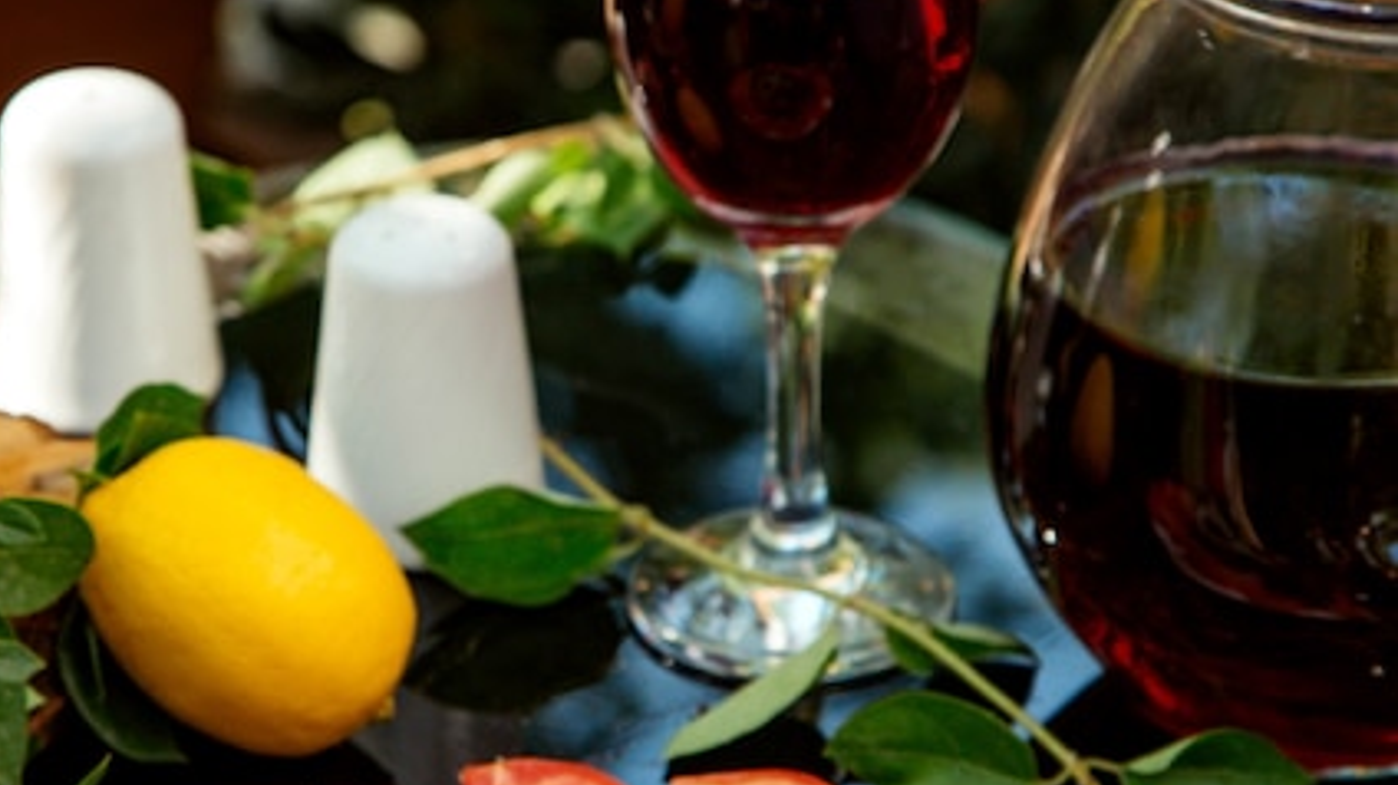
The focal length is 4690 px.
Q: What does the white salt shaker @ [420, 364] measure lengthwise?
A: ~0.094 m
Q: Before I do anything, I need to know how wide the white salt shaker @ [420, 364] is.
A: ~0.054 m
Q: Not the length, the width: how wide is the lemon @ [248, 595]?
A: ~0.064 m
